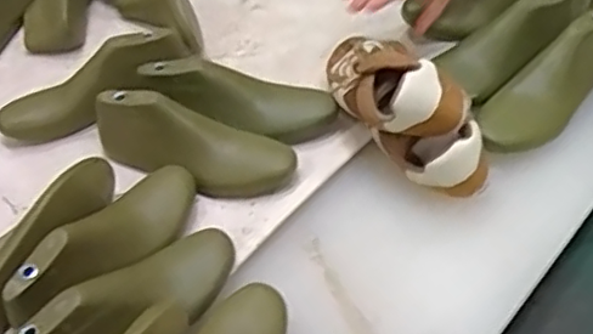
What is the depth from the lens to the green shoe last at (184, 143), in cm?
76.3
